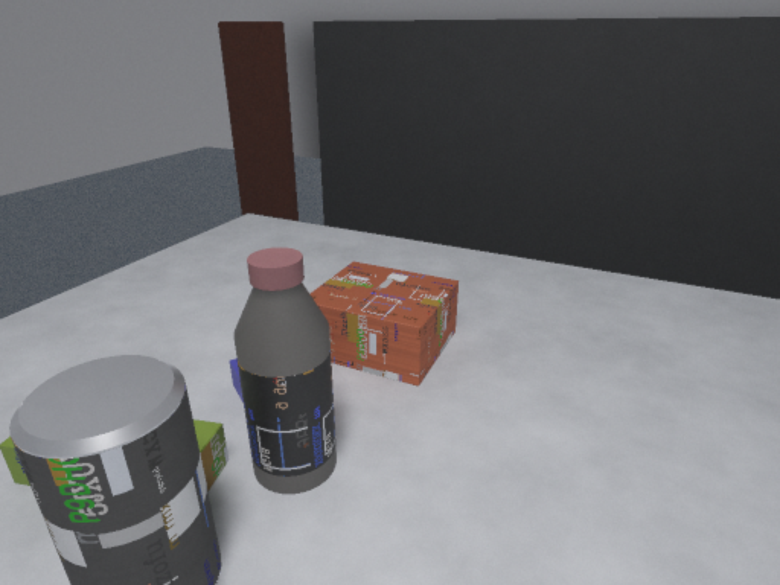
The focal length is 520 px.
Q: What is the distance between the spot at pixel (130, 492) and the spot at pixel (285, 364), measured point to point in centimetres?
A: 9.8
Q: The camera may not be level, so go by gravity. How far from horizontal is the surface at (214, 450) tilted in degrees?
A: 89
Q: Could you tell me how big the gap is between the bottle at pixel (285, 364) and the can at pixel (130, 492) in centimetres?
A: 4.4
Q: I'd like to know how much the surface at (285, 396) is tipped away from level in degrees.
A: 90
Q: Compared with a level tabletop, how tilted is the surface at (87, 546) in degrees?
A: 90
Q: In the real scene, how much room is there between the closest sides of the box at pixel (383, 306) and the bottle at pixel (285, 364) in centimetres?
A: 8.5
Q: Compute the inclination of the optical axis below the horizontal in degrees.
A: 26
